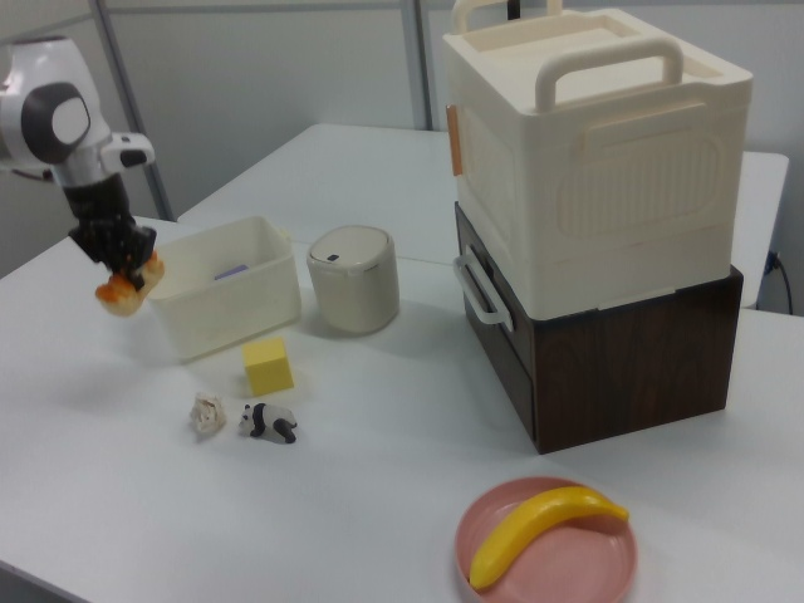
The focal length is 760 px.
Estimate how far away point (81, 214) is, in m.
1.009
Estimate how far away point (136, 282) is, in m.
1.095
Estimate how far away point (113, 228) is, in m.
1.041
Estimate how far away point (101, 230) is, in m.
1.052
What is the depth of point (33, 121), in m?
0.843
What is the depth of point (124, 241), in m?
1.052
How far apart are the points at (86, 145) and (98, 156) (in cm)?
2.1
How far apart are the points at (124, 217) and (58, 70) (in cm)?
21.1
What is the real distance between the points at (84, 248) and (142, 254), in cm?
9.8
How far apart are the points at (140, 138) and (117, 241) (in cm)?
14.4
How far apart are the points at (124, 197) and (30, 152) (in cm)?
18.4
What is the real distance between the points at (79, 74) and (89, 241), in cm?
25.4
